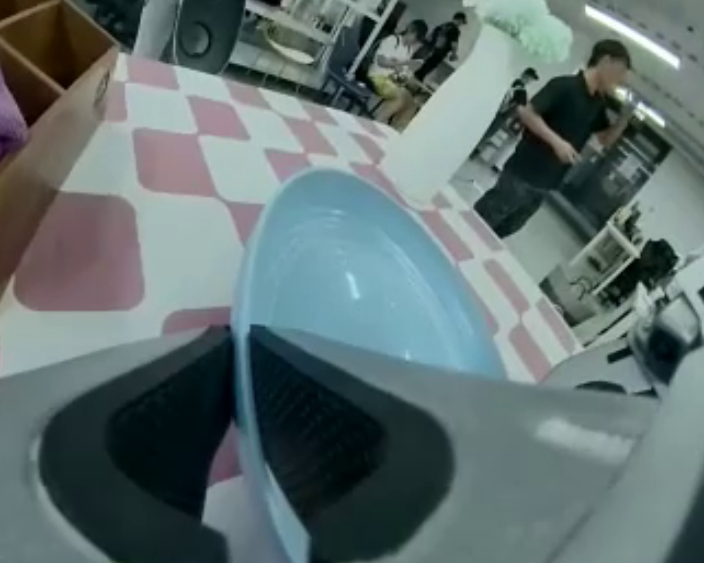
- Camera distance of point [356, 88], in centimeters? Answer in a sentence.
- Point [356, 88] has a depth from the camera of 271 cm.
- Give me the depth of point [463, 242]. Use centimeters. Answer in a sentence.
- Point [463, 242] appears at a camera distance of 47 cm.
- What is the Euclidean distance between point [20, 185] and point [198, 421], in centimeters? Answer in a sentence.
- Going straight from point [20, 185] to point [198, 421] covers 11 cm.
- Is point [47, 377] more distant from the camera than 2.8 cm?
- Yes.
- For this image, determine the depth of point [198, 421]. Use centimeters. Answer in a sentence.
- From the viewpoint of this photo, point [198, 421] is 10 cm away.
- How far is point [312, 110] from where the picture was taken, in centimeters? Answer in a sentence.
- Point [312, 110] is at a depth of 47 cm.
